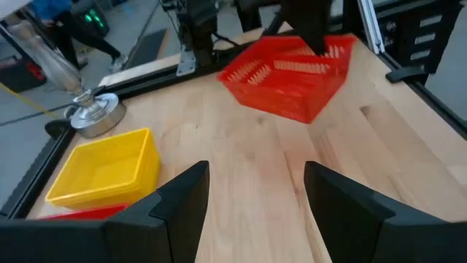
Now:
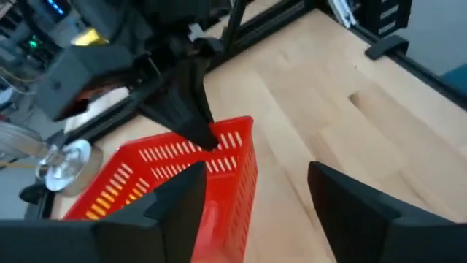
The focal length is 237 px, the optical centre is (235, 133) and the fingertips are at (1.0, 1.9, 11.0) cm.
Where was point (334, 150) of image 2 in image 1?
[335, 148]
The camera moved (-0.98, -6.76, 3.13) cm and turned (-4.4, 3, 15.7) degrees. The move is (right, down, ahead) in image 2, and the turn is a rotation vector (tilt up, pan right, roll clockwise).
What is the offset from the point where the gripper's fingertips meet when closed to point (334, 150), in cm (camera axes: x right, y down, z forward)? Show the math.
In image 1: (335, 148)
Lens distortion: small
Corrected for the turn = (335, 148) rotated by (4.4, -3, -15.7) degrees = (319, 104)
Parallax in y = 104 - 150 = -46 px
Pixels from centre = 104 - 133 = -29 px
Depth = (focal length · move down - pixels from centre · move ahead) / parallax = (237 · (-6.76) - (-29) · 3.13) / (-46) = (-1602.12 - (-90.77)) / (-46) = -1511.35 / (-46) = 32.9 cm
Right of the camera = (x - centre x) · depth / focal length = (334 - 235) · 32.9 / 237 = 13.7 cm
Down from the camera = (y - centre y) · depth / focal length = (150 - 133) · 32.9 / 237 = 2.4 cm
Offset = (right, down, depth) - fingertips = (13.7, 2.4, 32.9) - (1.0, 1.9, 11.0) = (12.7, 0.5, 21.9) cm
Between the fingers? no
